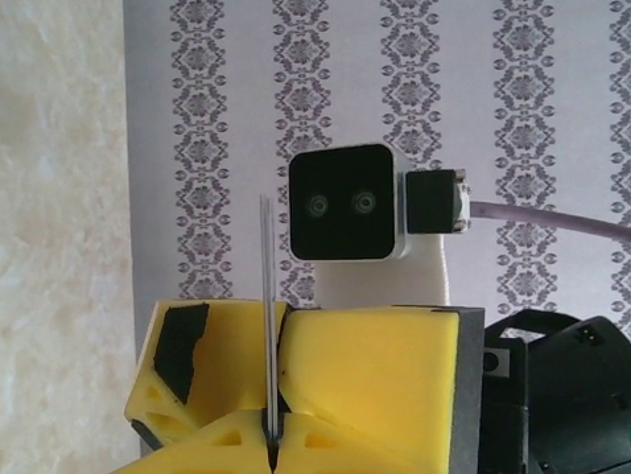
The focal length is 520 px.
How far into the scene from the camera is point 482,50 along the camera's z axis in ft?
2.171

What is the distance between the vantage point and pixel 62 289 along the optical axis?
42.8 centimetres

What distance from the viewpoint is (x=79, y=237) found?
46.4 centimetres

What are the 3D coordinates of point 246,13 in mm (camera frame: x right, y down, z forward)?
(-89, -286, 667)

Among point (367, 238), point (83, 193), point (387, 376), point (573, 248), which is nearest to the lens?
point (387, 376)

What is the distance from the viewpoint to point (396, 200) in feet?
0.602

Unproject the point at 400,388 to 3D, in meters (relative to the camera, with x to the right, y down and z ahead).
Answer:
(0.016, 0.029, 0.100)

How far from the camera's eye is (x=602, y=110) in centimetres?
65.8

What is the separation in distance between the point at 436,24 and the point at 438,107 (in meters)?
0.103

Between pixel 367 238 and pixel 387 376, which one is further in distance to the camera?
pixel 367 238

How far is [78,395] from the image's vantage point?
1.473 feet

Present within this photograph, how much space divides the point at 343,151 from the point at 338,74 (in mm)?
508

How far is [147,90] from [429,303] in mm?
581

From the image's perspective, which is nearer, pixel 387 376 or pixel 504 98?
pixel 387 376

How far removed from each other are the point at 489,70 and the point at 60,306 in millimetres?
558

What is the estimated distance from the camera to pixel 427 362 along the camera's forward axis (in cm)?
10.3

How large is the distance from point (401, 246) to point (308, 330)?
9.4cm

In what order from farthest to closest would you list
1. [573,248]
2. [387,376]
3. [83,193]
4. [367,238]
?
[573,248]
[83,193]
[367,238]
[387,376]

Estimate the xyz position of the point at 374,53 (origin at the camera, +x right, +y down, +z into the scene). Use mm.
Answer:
(73, -230, 665)

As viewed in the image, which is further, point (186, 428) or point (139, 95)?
point (139, 95)

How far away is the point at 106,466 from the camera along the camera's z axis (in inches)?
19.79

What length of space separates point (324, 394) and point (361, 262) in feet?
0.361

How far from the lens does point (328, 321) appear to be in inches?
4.01
